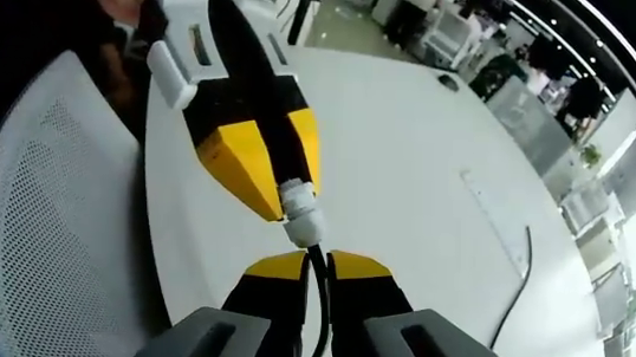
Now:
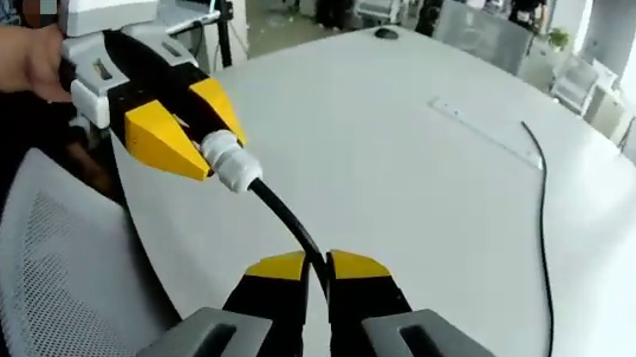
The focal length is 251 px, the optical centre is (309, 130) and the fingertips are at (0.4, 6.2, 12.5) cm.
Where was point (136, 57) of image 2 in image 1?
[240, 44]
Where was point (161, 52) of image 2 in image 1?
[267, 49]
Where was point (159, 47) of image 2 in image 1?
[265, 40]
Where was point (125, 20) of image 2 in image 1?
out of view
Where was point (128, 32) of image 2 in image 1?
[237, 2]
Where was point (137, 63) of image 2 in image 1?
[240, 54]
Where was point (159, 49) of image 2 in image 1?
[265, 42]
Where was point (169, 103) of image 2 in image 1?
[264, 127]
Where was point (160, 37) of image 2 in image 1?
[268, 24]
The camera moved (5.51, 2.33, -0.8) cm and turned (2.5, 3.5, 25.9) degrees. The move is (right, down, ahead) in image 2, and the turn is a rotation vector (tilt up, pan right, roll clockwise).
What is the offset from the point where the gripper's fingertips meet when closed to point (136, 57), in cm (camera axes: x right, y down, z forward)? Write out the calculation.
In image 1: (240, 44)
Lens distortion: too large to triangulate
Estimated depth: about 13.5 cm
Right of the camera: about -11.7 cm
Down from the camera: about -5.0 cm
Offset = (right, down, depth) - fingertips = (-11.7, -5.0, 13.5) - (0.4, 6.2, 12.5) = (-12.1, -11.2, 1.0) cm
Between the fingers? no
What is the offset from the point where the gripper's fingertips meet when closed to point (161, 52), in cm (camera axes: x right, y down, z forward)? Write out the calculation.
In image 1: (267, 49)
Lens distortion: too large to triangulate
Estimated depth: about 14.1 cm
Right of the camera: about -10.0 cm
Down from the camera: about -5.2 cm
Offset = (right, down, depth) - fingertips = (-10.0, -5.2, 14.1) - (0.4, 6.2, 12.5) = (-10.4, -11.4, 1.6) cm
Between the fingers? no
